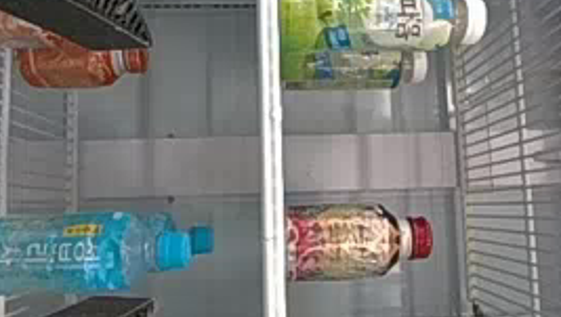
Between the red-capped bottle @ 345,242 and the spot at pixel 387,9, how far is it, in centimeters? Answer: 19.2 centimeters.
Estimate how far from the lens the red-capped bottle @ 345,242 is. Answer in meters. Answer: 0.373 meters.
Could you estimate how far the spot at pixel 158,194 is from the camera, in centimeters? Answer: 66.3 centimeters.
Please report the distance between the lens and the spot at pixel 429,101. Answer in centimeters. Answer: 69.9 centimeters.
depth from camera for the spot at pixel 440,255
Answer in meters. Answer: 0.663 meters.
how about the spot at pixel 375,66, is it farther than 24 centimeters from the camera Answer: Yes.
